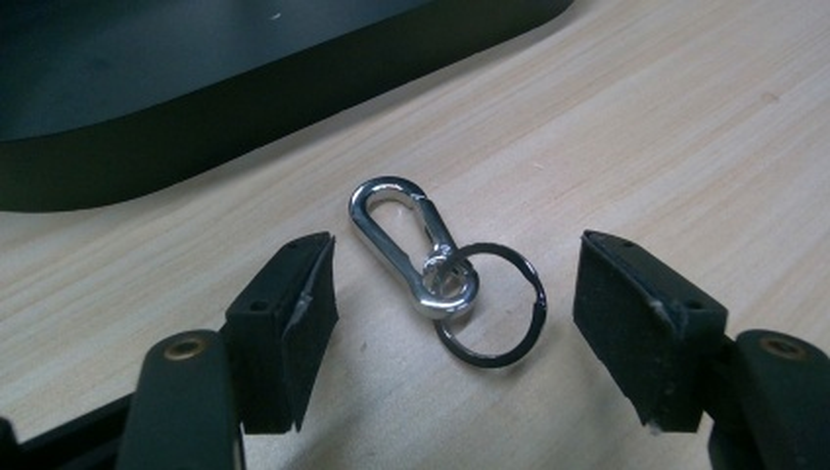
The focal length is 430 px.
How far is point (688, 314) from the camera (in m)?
0.063
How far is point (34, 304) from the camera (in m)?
0.113
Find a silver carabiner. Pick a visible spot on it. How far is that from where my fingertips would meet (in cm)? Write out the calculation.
Where the fingertips would meet: at (451, 263), depth ≈ 11.4 cm
Silver carabiner: at (437, 306), depth ≈ 11.0 cm
Ahead = object depth − fingertip depth = 11.0 − 11.4 = -0.4 cm
Right of the fingertips ≈ -0.4 cm
Down from the fingertips ≈ 1.1 cm
Straight-line distance = √(ahead² + right² + down²) = √((-0.4)² + (-0.4)² + 1.1²) = 1.2 cm
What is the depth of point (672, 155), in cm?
14.6
